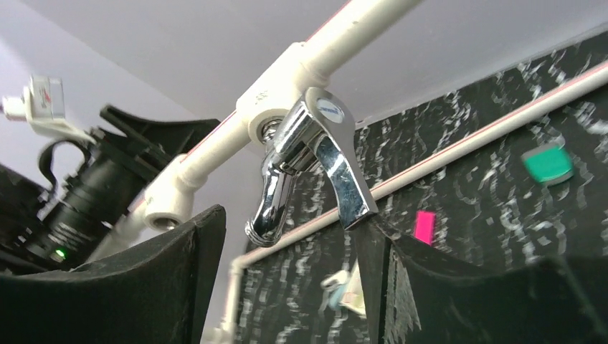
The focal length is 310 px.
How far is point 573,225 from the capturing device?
1.209ft

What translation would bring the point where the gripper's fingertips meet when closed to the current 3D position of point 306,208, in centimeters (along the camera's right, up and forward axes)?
(1.3, -6.4, 62.0)

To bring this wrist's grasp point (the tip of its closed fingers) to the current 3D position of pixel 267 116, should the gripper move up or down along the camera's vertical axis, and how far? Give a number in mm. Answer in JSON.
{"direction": "up", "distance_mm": 51}

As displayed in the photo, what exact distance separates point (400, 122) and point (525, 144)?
0.857ft

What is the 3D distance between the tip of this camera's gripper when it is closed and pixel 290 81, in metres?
0.082

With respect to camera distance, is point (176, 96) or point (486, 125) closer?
point (486, 125)

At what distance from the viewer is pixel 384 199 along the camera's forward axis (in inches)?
23.67

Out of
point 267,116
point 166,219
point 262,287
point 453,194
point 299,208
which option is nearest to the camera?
point 267,116

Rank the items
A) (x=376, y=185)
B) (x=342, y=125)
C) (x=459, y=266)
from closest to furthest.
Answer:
1. (x=459, y=266)
2. (x=342, y=125)
3. (x=376, y=185)

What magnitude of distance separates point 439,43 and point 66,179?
0.599 m

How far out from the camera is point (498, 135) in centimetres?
48.1

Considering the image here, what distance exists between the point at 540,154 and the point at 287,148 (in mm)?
424

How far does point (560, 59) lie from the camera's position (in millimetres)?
485

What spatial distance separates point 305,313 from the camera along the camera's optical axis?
60.1 centimetres

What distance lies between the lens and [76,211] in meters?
0.287

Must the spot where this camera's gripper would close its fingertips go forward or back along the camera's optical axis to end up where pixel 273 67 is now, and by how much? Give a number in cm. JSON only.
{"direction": "forward", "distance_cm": 4.5}

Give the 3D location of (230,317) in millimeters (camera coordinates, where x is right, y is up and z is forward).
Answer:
(-176, -338, 733)

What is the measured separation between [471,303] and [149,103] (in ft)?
3.098

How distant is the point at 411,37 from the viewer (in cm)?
56.8

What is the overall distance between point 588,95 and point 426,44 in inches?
10.12

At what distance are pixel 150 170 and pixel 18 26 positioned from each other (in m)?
0.697

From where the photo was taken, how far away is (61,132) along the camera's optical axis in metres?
0.289

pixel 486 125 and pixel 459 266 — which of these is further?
pixel 486 125

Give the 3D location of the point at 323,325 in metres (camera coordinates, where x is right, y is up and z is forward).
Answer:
(0.034, -0.270, 0.556)

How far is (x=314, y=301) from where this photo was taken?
1.969ft

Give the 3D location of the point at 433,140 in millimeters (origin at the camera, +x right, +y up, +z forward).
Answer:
(244, 65, 588)

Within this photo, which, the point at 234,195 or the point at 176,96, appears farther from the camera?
the point at 234,195
